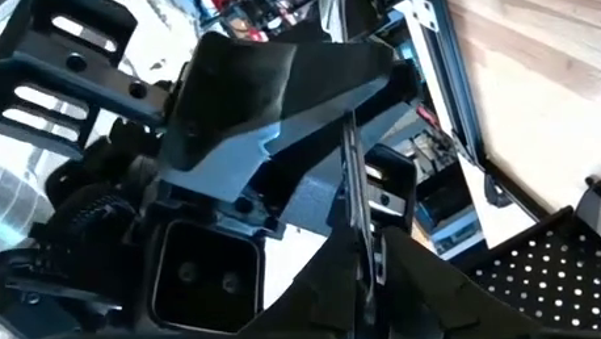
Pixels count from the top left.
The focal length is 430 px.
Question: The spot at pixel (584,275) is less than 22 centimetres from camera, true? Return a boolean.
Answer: False

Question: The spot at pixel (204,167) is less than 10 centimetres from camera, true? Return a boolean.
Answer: False

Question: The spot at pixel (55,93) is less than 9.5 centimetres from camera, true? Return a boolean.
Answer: False

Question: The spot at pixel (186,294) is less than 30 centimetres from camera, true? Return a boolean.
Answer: True

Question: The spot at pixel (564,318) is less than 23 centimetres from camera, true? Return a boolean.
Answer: False

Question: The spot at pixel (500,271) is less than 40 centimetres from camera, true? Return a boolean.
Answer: False

